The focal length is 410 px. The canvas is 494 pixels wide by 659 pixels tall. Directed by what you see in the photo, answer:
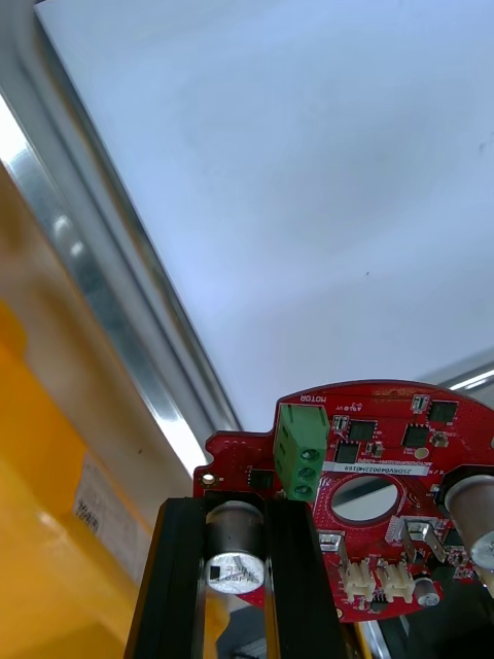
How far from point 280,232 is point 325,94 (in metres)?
0.05

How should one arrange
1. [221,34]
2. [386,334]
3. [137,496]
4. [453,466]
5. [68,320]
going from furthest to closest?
[137,496] > [386,334] > [68,320] > [221,34] > [453,466]

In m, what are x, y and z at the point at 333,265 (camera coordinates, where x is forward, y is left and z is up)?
(0.177, -0.042, 0.024)

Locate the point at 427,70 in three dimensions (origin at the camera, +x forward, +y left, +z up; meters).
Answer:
(0.149, -0.071, 0.093)

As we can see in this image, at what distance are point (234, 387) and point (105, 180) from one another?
0.353 feet

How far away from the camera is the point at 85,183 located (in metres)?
0.14

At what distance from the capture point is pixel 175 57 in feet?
0.45

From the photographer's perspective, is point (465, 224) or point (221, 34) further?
point (465, 224)

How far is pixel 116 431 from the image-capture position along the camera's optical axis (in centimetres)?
20.0

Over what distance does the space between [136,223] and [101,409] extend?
0.301 feet

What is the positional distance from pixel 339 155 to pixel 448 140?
46mm

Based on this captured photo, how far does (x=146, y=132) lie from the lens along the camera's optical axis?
14.4 centimetres

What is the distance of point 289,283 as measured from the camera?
177 millimetres

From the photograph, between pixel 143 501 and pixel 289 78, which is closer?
pixel 289 78

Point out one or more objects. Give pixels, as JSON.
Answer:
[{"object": "round red circuit board", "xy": [360, 484]}]

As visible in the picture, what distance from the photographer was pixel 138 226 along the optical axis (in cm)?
15.8

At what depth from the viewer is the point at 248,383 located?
0.20m

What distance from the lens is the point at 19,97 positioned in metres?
0.12
